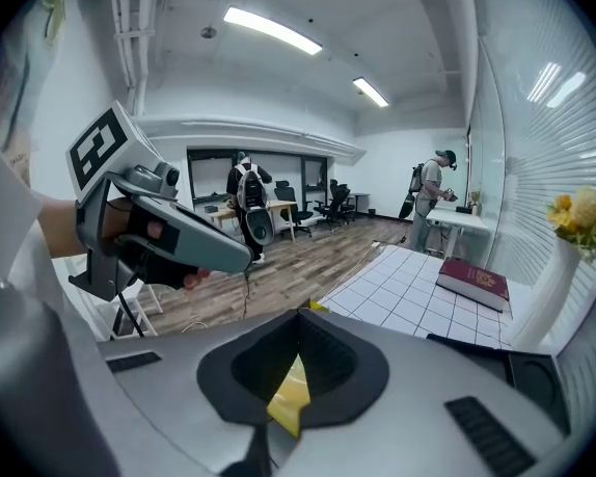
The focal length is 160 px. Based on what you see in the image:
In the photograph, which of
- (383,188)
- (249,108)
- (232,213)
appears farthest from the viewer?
(383,188)

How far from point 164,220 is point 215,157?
123.84 inches

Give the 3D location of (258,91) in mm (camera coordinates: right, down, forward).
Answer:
(-744, -2691, 2198)

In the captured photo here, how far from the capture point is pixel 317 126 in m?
3.23

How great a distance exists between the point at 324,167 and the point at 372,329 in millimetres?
4666

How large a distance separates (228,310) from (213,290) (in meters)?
0.41

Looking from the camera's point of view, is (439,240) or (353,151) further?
(353,151)

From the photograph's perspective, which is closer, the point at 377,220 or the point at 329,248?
the point at 329,248

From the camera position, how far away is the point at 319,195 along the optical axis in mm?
4279

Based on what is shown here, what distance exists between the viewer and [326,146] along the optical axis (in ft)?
11.44

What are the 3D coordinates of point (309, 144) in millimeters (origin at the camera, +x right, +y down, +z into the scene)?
(270, -2117, 3225)

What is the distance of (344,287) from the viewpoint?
0.42m

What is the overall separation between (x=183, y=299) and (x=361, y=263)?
2206mm

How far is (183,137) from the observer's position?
1879 millimetres

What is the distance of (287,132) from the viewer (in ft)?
8.29

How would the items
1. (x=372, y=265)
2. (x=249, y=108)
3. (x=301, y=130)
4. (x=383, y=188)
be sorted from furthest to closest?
(x=383, y=188) → (x=301, y=130) → (x=249, y=108) → (x=372, y=265)

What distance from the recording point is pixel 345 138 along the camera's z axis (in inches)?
154.91

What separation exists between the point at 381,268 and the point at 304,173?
3710mm

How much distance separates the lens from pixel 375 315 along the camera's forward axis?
1.027ft

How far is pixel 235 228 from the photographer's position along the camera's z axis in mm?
2996

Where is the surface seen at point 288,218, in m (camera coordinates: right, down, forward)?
(-0.191, -0.381, 3.012)

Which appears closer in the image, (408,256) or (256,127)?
(408,256)

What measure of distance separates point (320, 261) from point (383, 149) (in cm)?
372.6
